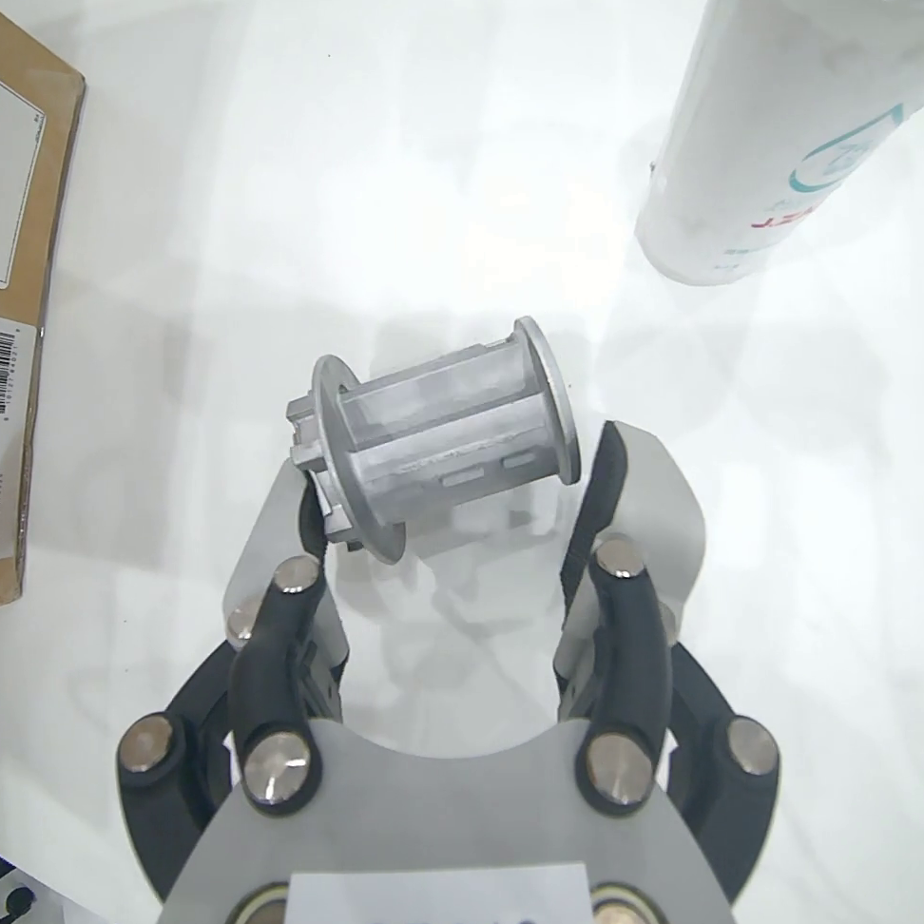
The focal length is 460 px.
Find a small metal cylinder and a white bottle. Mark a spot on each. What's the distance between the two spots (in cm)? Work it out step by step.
Small metal cylinder: pixel (477, 422), depth ~ 11.1 cm
White bottle: pixel (828, 38), depth ~ 5.3 cm
Difference across the image ~ 6.7 cm
Depth difference = 11.1 - 5.3 = 5.8 cm
Total distance = sqrt(difference across the image**2 + depth difference**2) = sqrt(6.7**2 + 5.8**2) = 8.9 cm
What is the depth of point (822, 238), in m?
0.133
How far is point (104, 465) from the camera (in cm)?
18.4
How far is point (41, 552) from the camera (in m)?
0.191
